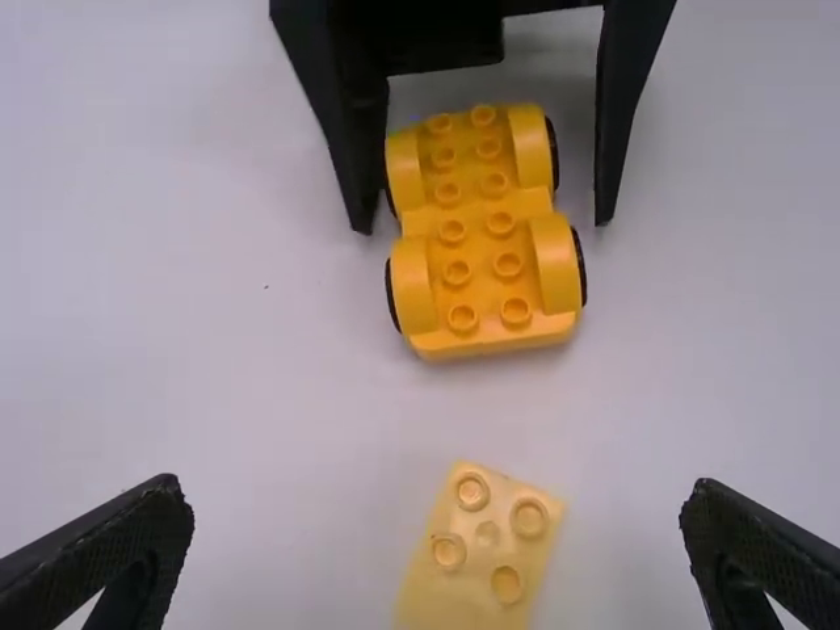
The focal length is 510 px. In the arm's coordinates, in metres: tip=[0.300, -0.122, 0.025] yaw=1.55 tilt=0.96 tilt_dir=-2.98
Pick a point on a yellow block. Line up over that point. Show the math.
Yellow block: at (477, 570)
Where the gripper would land: (475, 528)
Error right in the picture ≈ 0.000 m
Error up in the picture ≈ -0.010 m
Picture right, in the arm's axes = (cos(yaw), sin(yaw)) = (cos(1.55), sin(1.55)) = (0.021, 1.000)
Picture up, in the arm's axes = (-sin(yaw), cos(yaw)) = (-1.000, 0.021)
Move = error right × picture right + error up × picture up = 0.000 × (0.021, 1.000) + (-0.010) × (-1.000, 0.021) = (0.010, 0.000) m
Goal = tip + move = (0.300, -0.122) + (0.010, 0.000) = (0.310, -0.122) m
Length of the move = √(0.010² + 0.000²) = 0.010 m
Lined up already (within 0.02 m)? 0.010 < 0.02, so yes
